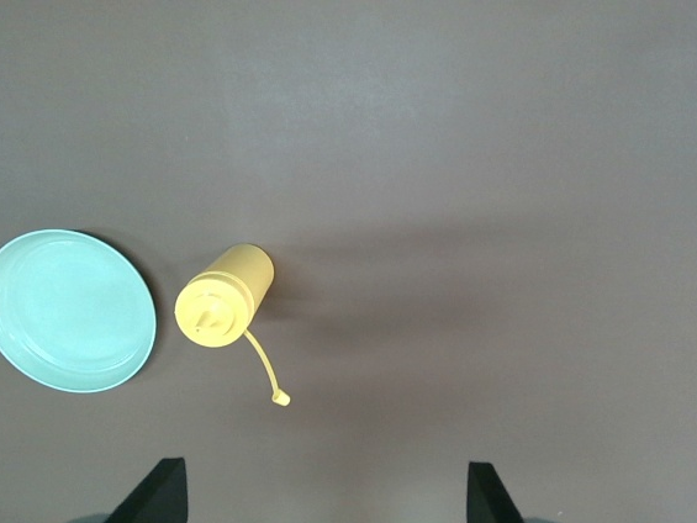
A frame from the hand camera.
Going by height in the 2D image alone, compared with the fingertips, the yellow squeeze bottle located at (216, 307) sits higher.
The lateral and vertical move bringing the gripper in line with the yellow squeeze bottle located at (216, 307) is 10.9 centimeters to the left and 2.5 centimeters up.
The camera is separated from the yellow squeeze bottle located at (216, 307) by 39.8 centimeters.
